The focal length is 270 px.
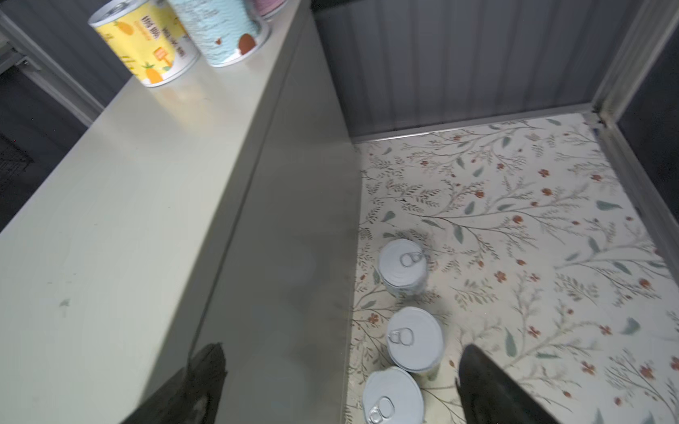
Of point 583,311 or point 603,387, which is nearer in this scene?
point 603,387

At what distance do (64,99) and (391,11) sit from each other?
2.658 feet

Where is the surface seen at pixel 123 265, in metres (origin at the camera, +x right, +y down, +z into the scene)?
(-0.129, 0.030, 0.163)

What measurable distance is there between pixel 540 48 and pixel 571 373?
1.659 ft

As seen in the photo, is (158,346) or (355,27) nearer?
(158,346)

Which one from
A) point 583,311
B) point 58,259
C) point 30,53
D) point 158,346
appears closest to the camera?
point 158,346

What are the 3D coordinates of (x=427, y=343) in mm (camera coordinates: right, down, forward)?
(114, 160, 356)

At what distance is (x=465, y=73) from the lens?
0.55m

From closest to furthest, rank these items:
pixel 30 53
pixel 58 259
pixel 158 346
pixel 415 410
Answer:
pixel 158 346
pixel 58 259
pixel 415 410
pixel 30 53

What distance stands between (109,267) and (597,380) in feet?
1.69

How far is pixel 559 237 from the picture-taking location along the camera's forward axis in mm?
431

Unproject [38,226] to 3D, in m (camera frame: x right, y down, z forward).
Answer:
(-0.235, 0.010, 0.213)

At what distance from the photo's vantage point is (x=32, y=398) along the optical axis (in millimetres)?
132

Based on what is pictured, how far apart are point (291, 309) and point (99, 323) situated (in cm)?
13.4

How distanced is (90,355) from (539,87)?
74.8 centimetres

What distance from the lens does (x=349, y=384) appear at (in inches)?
16.15

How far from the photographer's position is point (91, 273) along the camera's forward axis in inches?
6.55

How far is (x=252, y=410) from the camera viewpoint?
0.604 feet

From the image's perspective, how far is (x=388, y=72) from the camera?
22.19 inches

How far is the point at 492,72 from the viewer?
0.54 metres

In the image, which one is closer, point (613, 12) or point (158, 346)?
point (158, 346)

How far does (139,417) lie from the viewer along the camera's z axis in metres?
0.07

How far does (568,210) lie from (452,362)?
1.001ft
